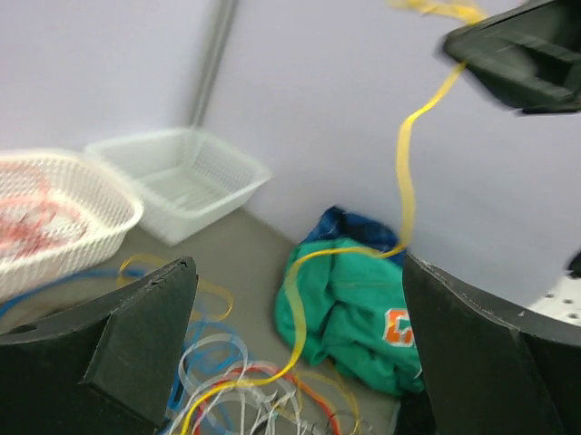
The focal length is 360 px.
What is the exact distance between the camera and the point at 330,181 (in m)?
0.84

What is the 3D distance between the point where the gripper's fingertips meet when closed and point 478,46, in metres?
0.17

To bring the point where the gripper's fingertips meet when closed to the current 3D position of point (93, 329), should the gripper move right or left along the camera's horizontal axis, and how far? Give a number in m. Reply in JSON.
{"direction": "left", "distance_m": 0.045}

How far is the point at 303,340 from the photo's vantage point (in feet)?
1.93

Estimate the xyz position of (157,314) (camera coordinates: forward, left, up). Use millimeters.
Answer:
(109, 42, -30)

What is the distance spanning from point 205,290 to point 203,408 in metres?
0.21

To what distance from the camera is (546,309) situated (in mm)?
472

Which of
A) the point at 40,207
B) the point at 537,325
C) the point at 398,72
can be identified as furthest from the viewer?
the point at 398,72

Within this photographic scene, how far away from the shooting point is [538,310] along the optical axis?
478 millimetres

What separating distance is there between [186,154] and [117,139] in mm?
217

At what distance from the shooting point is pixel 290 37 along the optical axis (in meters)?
0.77

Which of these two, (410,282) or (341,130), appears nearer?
(410,282)

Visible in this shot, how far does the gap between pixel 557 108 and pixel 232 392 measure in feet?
1.57

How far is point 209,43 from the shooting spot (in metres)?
0.83

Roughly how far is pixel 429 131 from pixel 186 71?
0.56m

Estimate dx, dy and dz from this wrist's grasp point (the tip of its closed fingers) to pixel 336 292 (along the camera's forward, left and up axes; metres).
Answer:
(0.452, -0.069, -0.107)

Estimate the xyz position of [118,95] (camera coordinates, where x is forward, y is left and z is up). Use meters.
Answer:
(0.703, 0.353, 0.245)

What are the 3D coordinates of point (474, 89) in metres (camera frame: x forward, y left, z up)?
(0.661, -0.337, 0.243)

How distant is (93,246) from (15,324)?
5.24 inches

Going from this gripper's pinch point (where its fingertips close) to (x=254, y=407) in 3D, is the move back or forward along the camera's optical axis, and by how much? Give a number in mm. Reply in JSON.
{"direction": "forward", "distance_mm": 331}

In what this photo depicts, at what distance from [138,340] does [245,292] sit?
57.5 centimetres

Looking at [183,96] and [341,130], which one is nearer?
[341,130]

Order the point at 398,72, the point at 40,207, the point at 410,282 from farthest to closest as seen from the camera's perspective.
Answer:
the point at 398,72 > the point at 40,207 > the point at 410,282

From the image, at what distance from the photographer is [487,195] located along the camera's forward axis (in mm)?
706

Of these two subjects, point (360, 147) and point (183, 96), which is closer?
point (360, 147)

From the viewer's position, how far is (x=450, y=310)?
0.10 metres

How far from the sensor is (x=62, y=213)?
63.0cm
